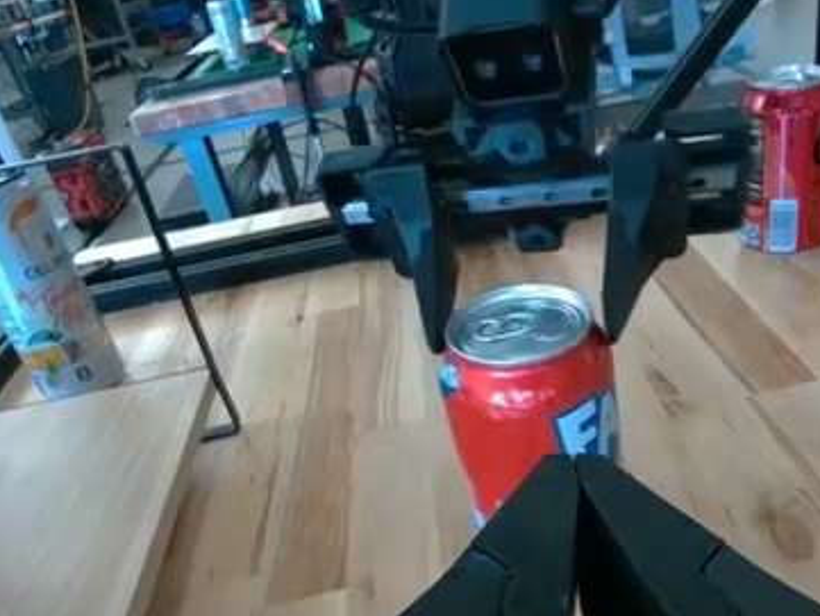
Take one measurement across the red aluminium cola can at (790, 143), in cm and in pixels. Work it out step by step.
Real size ≈ 12.5 cm
Opposite edges: (789, 251), (792, 64)
Apparent size = √((792 - 789)² + (251 - 64)²) = 187 px
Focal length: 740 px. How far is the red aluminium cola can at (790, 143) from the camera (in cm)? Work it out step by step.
Distance = focal length × real size / apparent size = 740 × 12.5 / 187 = 49.5 cm
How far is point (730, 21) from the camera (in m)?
0.603
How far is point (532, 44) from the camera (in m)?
0.277
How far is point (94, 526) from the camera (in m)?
0.331
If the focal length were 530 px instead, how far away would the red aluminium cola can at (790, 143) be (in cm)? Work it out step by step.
Distance = focal length × real size / apparent size = 530 × 12.5 / 187 = 35.4 cm
